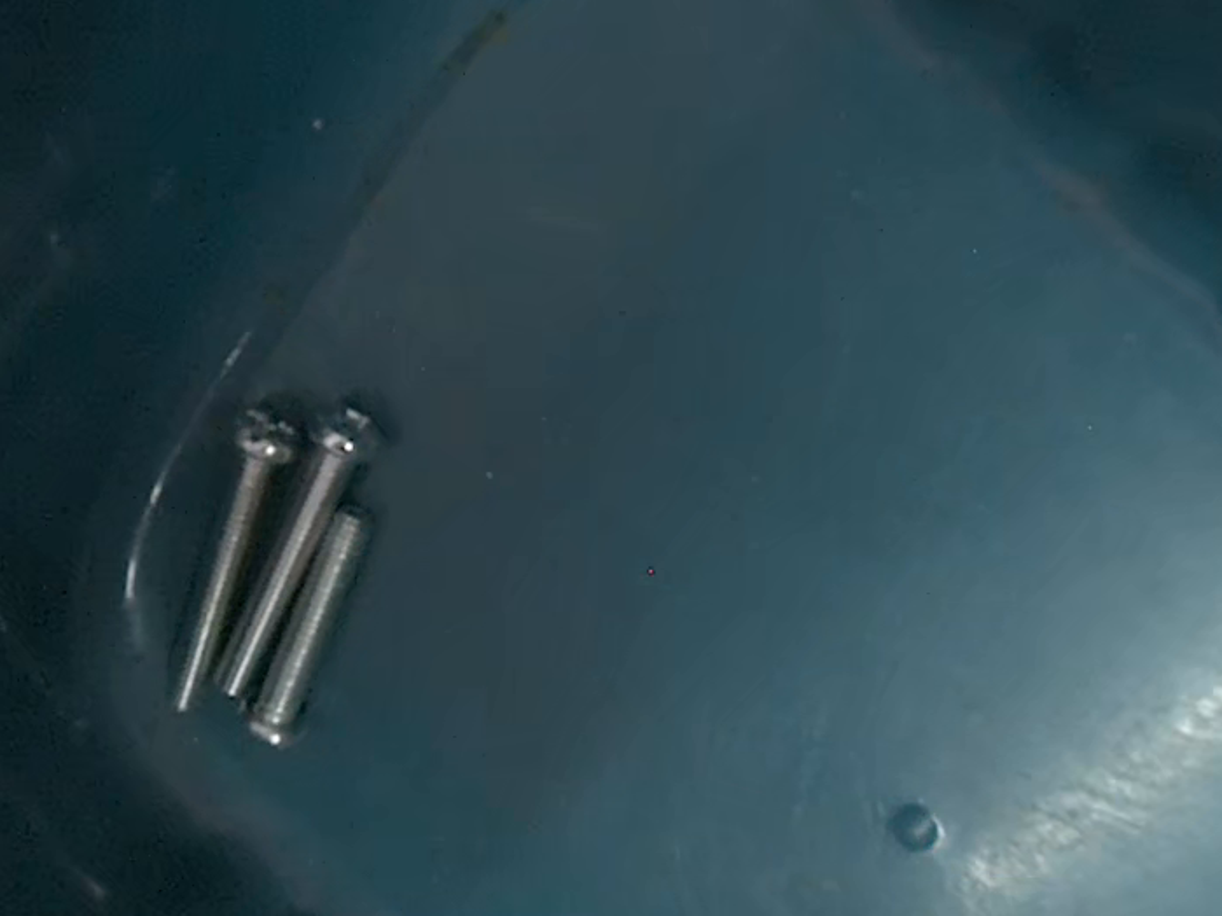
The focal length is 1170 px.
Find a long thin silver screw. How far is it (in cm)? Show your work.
Position in the image: (266, 443)
Edge pixels: (214, 658), (272, 413)
Apparent size = sqrt((272 - 214)**2 + (658 - 413)**2) = 252 px
Actual size ~ 3.5 cm
Depth = focal length * actual size / apparent size = 1170 * 3.5 / 252 = 16.2 cm
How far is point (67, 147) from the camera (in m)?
0.104
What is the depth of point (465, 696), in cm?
15.8
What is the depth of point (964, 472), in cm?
13.8
